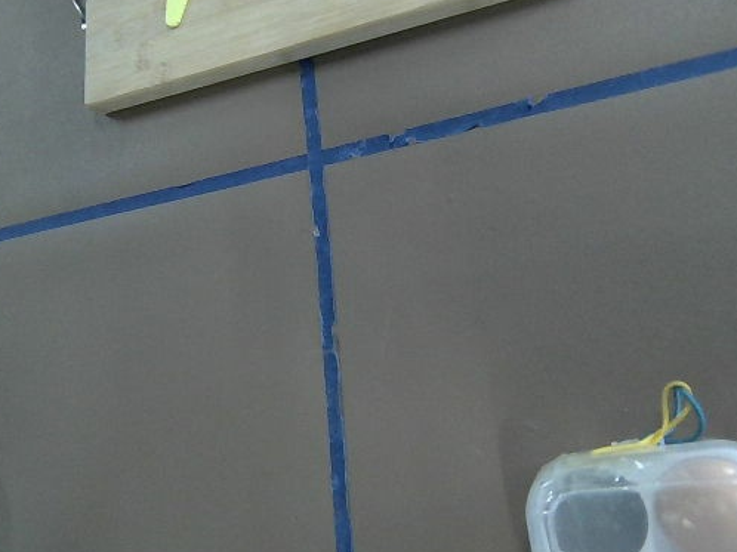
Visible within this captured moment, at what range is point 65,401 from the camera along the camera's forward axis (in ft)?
1.520

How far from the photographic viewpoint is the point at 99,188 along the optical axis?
47.6cm

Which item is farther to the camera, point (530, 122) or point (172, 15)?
point (172, 15)

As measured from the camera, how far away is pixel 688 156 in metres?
0.332

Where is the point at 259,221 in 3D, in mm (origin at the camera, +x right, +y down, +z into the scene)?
(-67, -34, 421)

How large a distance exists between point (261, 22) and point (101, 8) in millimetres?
136

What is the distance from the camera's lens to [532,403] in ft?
1.138

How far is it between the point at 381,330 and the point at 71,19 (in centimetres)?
34.6

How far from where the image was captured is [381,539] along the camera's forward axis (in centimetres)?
36.8

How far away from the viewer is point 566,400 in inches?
13.42

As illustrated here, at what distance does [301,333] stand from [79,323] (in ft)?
0.564

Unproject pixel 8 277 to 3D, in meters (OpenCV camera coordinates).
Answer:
(-0.265, 0.001, 0.500)

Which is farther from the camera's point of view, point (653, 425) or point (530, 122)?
point (530, 122)

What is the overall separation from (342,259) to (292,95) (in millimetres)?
112

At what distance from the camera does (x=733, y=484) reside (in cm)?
26.7

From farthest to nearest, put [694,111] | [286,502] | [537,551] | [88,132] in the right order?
[88,132]
[286,502]
[694,111]
[537,551]

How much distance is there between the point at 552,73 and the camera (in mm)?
362

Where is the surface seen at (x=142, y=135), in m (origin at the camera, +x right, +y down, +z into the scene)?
(-0.156, -0.097, 0.466)

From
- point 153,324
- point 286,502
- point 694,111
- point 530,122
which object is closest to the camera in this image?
point 694,111

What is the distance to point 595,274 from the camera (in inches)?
13.48

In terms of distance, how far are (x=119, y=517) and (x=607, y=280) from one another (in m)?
0.327

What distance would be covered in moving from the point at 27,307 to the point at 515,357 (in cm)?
34.7

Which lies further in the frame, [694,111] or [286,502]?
[286,502]
